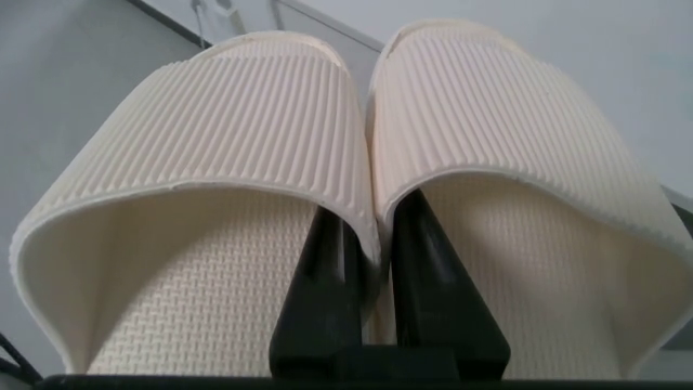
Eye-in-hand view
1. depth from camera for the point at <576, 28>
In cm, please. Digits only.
32.2
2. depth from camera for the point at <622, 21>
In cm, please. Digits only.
32.3
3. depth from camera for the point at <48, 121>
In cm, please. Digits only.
146.6
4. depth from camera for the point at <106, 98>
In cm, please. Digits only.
147.7
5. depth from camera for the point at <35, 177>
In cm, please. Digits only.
137.1
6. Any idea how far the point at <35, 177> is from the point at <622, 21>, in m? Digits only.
1.789
